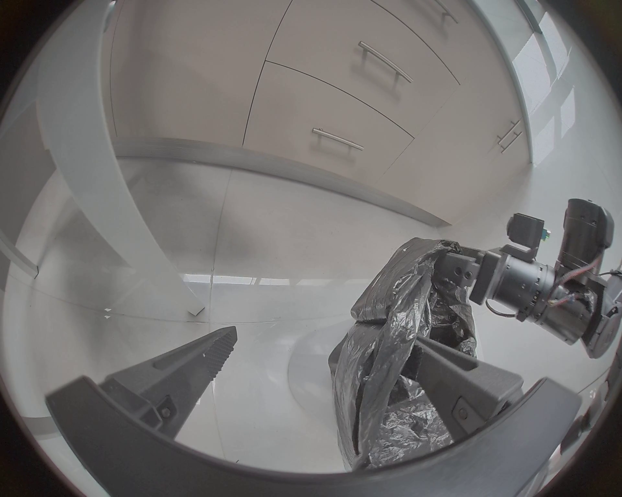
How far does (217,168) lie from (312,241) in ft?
1.260

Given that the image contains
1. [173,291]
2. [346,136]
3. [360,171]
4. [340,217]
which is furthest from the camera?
[340,217]

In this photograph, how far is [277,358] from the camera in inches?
11.23

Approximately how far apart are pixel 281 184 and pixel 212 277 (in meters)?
0.372

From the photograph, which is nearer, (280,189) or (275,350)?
(275,350)

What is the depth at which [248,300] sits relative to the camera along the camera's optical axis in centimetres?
32.2

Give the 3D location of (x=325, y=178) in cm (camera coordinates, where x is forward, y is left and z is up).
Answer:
(58.9, -5.3, 26.1)

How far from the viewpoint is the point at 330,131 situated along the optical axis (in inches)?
14.95

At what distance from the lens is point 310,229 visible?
493 mm

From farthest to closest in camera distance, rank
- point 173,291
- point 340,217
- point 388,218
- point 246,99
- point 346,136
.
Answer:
point 388,218 > point 340,217 > point 346,136 > point 246,99 > point 173,291

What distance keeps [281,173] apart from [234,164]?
0.521 feet

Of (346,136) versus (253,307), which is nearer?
(253,307)

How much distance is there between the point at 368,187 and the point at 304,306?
0.543m

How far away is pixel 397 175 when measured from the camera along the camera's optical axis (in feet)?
1.737

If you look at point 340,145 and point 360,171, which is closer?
point 340,145

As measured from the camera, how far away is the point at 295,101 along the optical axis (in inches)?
11.95

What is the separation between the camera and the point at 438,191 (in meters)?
0.611

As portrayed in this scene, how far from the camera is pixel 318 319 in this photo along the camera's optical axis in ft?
1.189

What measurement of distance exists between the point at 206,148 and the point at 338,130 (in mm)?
384

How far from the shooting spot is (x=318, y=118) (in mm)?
346

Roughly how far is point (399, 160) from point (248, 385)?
2.337 feet

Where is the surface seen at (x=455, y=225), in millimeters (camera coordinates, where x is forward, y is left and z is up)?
(884, -954, 155)

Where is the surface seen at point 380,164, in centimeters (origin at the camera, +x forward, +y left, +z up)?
(48.8, -22.9, 27.5)
